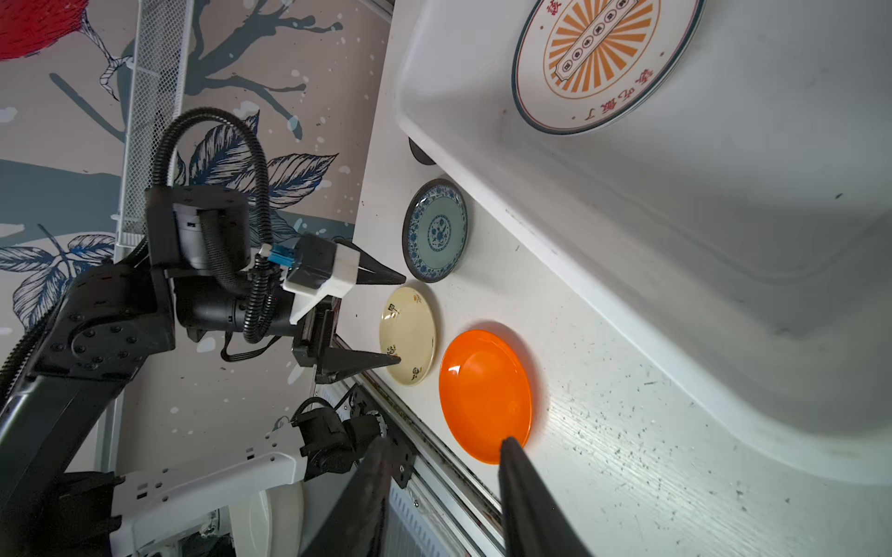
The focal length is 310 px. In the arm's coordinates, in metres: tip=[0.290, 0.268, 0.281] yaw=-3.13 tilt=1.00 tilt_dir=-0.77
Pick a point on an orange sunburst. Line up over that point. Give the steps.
Orange sunburst: pixel (605, 63)
Going straight down, the gripper lands at: (668, 370)
Offset right in the picture ≈ -0.016 m
Offset up in the picture ≈ 0.274 m
Picture right, in the arm's axes = (cos(yaw), sin(yaw)) = (cos(-3.13), sin(-3.13)) = (-1.000, -0.012)
Picture up, in the arm's axes = (-sin(yaw), cos(yaw)) = (0.012, -1.000)
Move = offset right × picture right + offset up × picture up = -0.016 × (-1.000, -0.012) + 0.274 × (0.012, -1.000) = (0.019, -0.274) m
Goal = tip + move = (0.290, 0.268) + (0.019, -0.274) = (0.309, -0.006) m
Length of the move = √(0.019² + (-0.274)²) = 0.275 m
Lined up already (within 0.02 m)? 0.275 ≥ 0.02, so no
